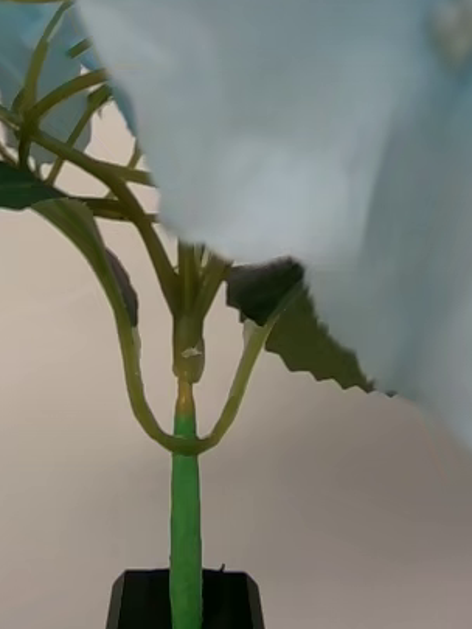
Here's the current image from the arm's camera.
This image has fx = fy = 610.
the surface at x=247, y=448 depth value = 26.8 cm.
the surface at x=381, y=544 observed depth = 25.7 cm.
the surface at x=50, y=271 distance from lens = 29.1 cm.
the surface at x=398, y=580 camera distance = 25.4 cm.
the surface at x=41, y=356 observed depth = 28.2 cm.
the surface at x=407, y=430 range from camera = 26.6 cm.
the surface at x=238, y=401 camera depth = 27.1 cm.
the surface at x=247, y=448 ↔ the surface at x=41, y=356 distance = 10.4 cm.
